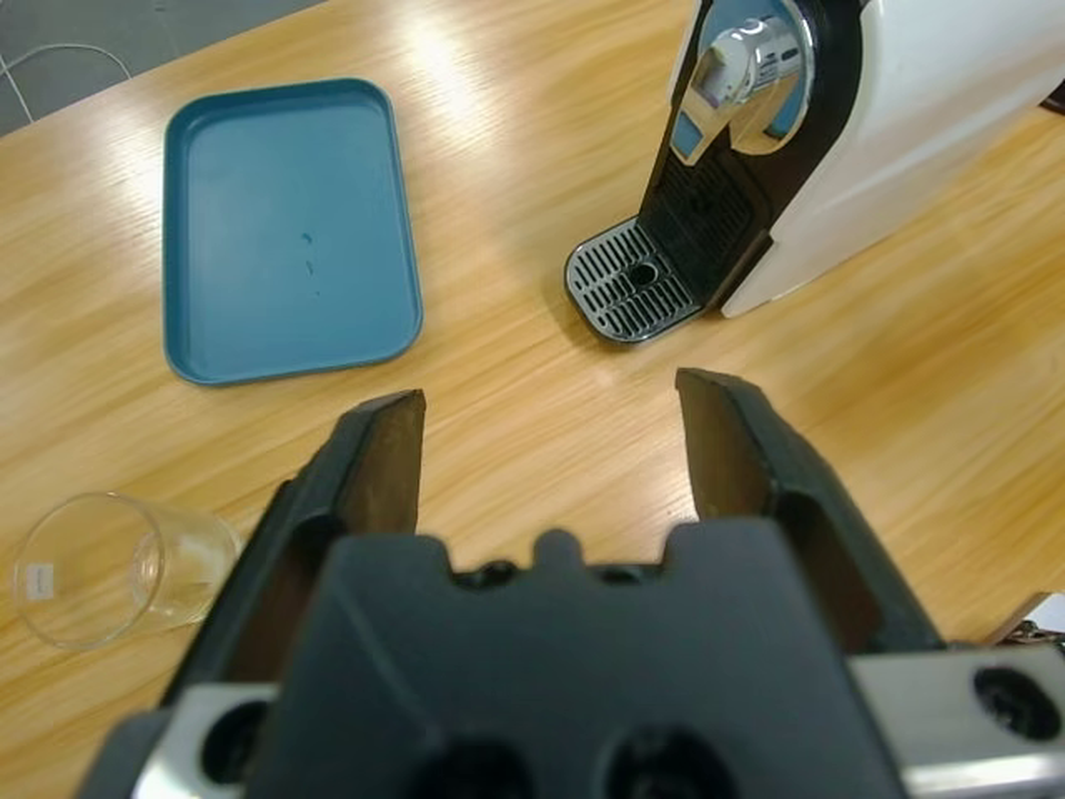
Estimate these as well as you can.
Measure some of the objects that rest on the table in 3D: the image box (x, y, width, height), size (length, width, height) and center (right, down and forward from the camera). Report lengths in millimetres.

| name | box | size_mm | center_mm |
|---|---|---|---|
| clear glass cup | [13, 493, 228, 156] | [108, 85, 81] | [-225, 93, 261] |

